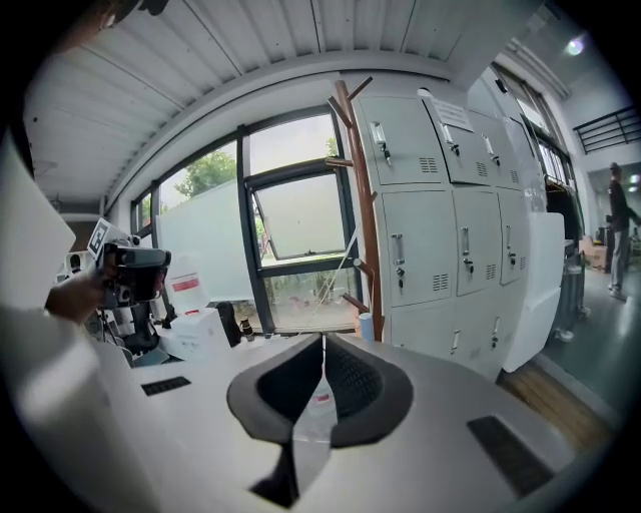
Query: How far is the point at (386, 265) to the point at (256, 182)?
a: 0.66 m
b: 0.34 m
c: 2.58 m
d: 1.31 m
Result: d
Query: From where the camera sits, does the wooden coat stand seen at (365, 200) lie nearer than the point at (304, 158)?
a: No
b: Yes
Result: b
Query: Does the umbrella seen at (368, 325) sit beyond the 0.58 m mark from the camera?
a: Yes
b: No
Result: b
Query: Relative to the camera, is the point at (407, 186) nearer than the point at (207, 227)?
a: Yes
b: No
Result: a
